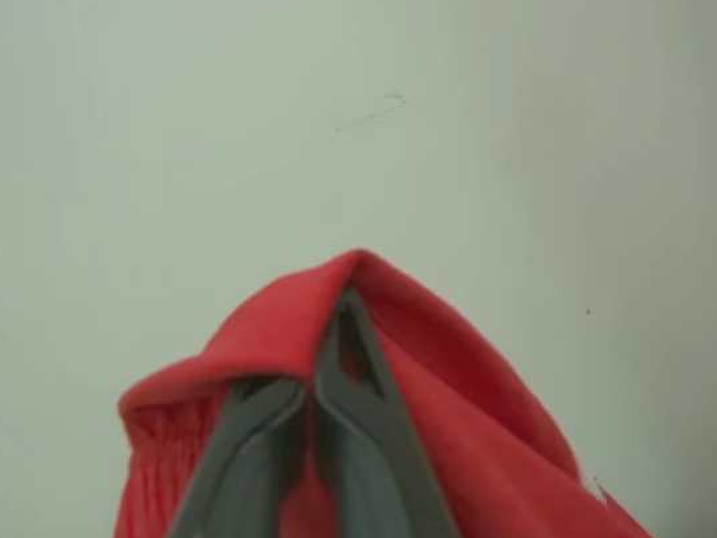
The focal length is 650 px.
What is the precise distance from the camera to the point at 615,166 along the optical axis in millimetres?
782

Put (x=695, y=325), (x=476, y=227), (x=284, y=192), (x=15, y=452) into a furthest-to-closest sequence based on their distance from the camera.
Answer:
(x=695, y=325)
(x=476, y=227)
(x=284, y=192)
(x=15, y=452)

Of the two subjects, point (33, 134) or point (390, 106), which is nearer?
point (33, 134)

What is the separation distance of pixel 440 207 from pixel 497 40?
206 mm

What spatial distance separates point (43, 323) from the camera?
1.409ft

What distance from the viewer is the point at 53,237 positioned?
1.440 ft

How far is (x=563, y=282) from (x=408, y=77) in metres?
0.274

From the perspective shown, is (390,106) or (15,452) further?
(390,106)

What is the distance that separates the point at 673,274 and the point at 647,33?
0.310 m

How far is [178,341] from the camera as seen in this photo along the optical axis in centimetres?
47.8

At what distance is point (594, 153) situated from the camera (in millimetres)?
763

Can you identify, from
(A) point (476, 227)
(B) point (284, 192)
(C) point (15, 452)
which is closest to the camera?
(C) point (15, 452)

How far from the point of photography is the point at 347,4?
23.47 inches

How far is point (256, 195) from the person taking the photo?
529 millimetres

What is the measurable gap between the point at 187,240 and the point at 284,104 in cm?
15.1

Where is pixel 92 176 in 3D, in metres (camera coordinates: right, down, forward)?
(-0.196, -0.068, 0.457)

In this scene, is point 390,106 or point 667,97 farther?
point 667,97

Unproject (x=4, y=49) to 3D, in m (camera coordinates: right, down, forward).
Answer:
(-0.251, -0.156, 0.430)

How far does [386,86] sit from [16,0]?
324 mm

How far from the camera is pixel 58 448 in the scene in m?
0.425

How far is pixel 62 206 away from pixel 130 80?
0.109 meters

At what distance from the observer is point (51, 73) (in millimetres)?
444

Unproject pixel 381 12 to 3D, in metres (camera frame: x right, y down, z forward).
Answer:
(0.020, -0.247, 0.616)
